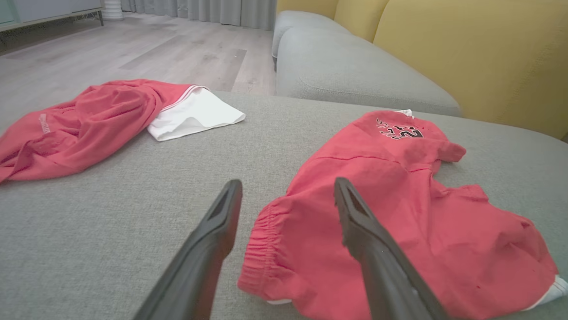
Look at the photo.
For this image, is the spot at pixel (395, 95) less than 50 centimeters away from the camera? No
How far does the camera sit from the spot at pixel (296, 243)? 16.8 centimeters
the depth at the spot at pixel (248, 26)? 350.8 centimeters
For the log: distance between the spot at pixel (522, 14) and the spot at pixel (318, 42)? 69.9 centimeters
How far is the spot at pixel (318, 42) from me, looking through this camera? 107.9 centimeters
I'm checking: the spot at pixel (118, 176) further than 11 centimeters from the camera? Yes
i need the depth for the spot at pixel (522, 14) 63.5 centimeters
How far is the spot at pixel (118, 176) located from the spot at pixel (296, 243)? 19.9 centimeters
